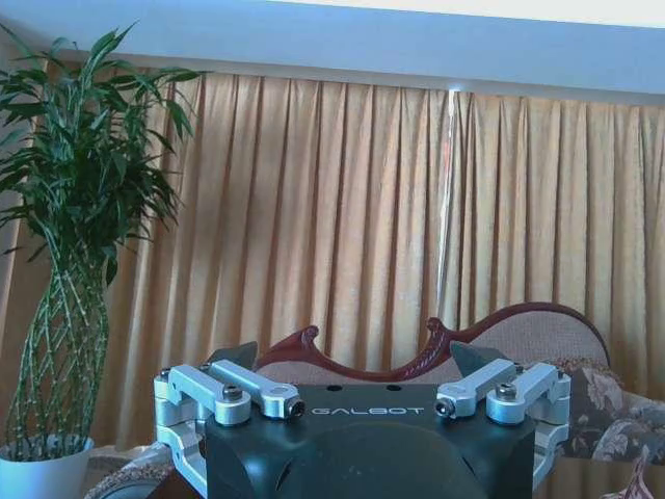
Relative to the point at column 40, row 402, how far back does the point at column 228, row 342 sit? 2.4 feet more distance.
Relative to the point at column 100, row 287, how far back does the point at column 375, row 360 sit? 2.0 feet more distance.
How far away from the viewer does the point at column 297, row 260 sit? It's 8.0 feet away.
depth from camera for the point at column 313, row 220 8.1 feet or so.
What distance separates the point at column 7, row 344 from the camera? Estimated at 7.6 feet.
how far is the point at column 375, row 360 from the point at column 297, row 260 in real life It comes to 2.4 feet.
